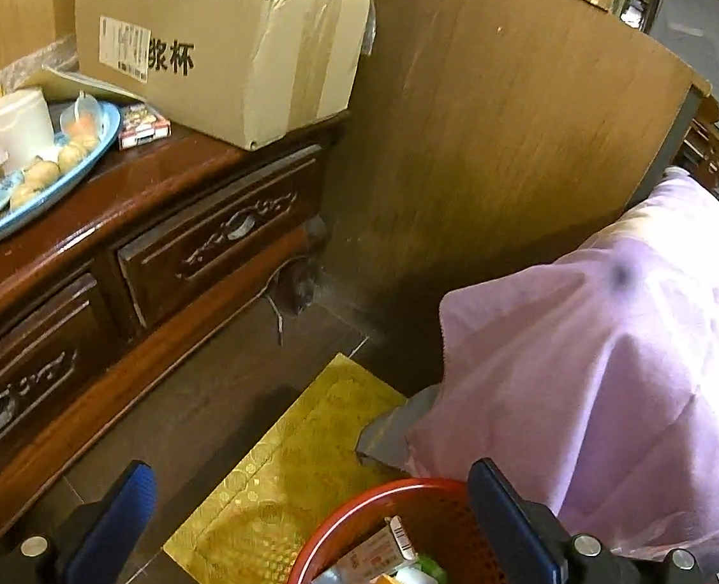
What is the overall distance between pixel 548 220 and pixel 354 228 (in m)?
0.345

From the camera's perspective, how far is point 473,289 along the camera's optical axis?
13.38 inches

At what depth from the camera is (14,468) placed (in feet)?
0.889

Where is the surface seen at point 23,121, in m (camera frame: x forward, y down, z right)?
(0.268, -0.200, -0.332)

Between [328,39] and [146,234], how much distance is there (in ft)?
0.924

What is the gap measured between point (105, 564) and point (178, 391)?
62.5 centimetres

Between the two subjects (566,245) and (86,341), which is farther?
(566,245)

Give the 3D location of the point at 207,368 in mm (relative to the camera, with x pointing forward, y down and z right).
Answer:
(661, 133, -274)

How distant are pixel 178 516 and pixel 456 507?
0.437m

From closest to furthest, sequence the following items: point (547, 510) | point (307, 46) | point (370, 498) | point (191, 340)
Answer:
point (547, 510)
point (370, 498)
point (307, 46)
point (191, 340)

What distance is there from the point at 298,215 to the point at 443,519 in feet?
1.503

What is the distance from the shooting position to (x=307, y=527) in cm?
38.6

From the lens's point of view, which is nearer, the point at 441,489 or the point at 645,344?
the point at 645,344

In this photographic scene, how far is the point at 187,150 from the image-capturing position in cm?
36.7

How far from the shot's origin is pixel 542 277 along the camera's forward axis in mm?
272

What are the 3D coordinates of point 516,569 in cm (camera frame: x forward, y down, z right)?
(7.1, 6.3, 4.0)

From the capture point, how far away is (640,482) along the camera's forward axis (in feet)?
0.575

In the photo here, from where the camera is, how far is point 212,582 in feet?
1.031

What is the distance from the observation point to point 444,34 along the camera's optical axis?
42.6 cm

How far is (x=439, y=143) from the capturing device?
530 mm

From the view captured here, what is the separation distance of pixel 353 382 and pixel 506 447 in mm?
313

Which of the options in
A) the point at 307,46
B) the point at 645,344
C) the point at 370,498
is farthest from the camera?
the point at 307,46
